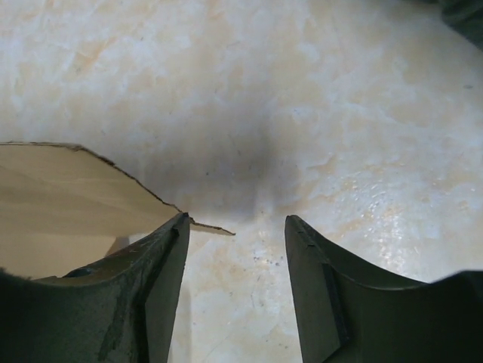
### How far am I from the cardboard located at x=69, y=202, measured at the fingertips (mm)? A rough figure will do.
247 mm.

